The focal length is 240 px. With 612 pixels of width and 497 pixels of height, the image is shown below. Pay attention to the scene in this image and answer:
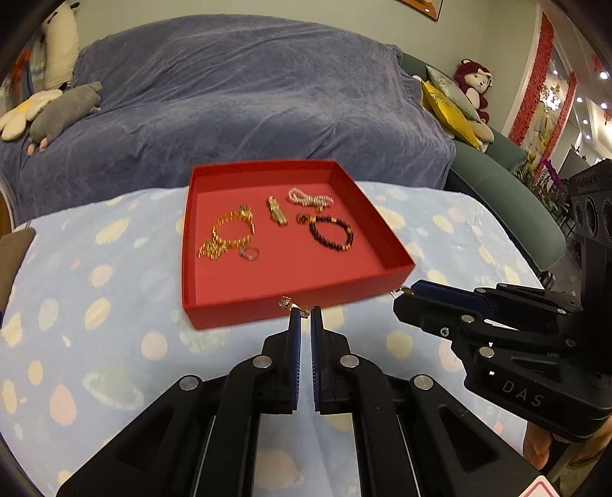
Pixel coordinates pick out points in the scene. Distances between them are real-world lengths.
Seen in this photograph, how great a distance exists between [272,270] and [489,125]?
235.6cm

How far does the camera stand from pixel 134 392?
0.484 feet

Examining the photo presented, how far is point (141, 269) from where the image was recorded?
0.768 ft

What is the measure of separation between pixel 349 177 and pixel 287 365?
1.079ft

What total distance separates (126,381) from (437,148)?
1.31 meters

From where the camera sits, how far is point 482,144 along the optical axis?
4.131 ft

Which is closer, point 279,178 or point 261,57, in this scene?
point 279,178

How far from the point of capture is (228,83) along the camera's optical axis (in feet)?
2.66

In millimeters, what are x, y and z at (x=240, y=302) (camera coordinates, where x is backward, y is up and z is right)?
(-189, -38, -55)

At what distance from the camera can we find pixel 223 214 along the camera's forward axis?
0.32 m

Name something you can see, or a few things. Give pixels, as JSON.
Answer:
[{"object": "small gold earring", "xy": [289, 306]}]

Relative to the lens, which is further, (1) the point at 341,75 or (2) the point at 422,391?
(1) the point at 341,75

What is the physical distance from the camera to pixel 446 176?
1.03 meters

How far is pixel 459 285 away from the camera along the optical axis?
12.50 inches

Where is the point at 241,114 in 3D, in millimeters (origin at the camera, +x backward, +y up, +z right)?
(-669, 475, -219)

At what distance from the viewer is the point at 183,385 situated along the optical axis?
0.203 ft

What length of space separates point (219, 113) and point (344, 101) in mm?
596

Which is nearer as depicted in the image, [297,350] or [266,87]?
[297,350]
